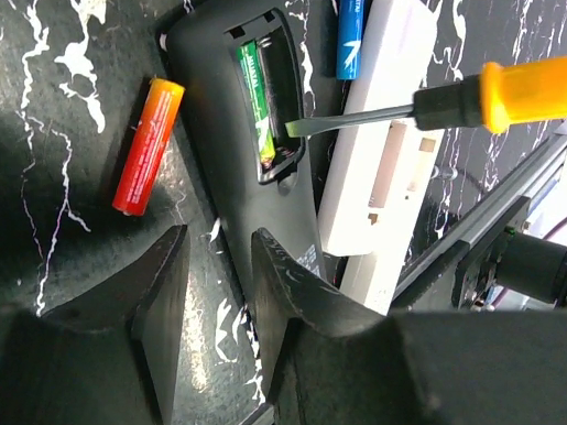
> Does the white remote at pixel (x=388, y=155) come after or before the image centre in a right-to-left scan?
before
> If the wrist camera rolled 180 degrees about its lens axis, on which side of the white remote at pixel (x=388, y=155) would the green battery at pixel (x=254, y=95) appear, left or right?
right
> When rendering a z-buffer whose values increase with distance from the camera, which has the smaller value, the white remote at pixel (x=388, y=155) or the green battery at pixel (x=254, y=95)?
the green battery
